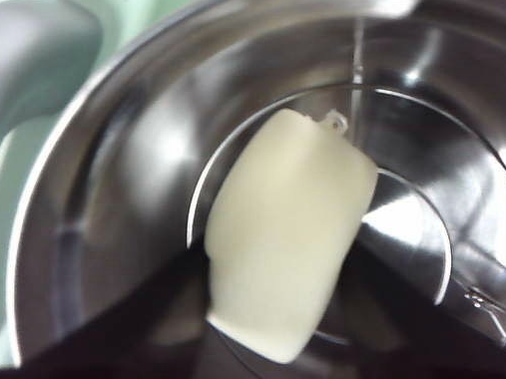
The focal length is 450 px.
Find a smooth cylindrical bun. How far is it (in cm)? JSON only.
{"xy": [290, 219], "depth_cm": 10.3}
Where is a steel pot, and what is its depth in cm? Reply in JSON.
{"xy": [96, 199], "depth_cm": 11.4}
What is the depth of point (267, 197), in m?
0.105
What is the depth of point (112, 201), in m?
0.118
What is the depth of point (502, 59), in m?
0.108
